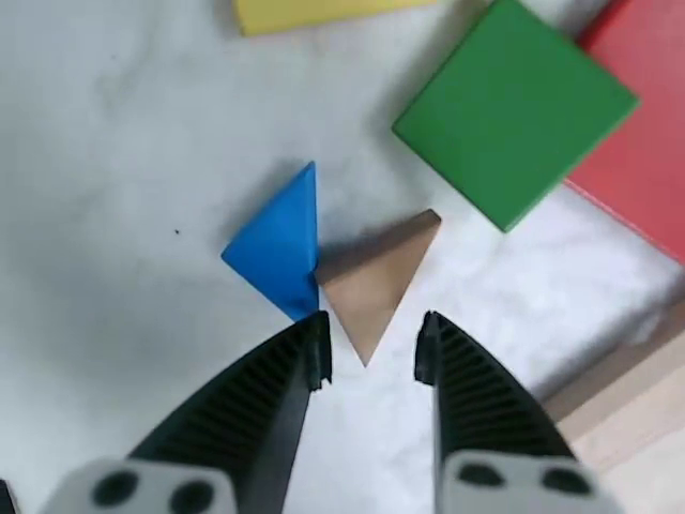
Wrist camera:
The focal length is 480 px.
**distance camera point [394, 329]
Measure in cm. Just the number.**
15.4

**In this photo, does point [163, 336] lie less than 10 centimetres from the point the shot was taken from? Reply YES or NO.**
NO

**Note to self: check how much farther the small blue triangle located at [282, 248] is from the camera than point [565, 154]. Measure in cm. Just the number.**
2.0

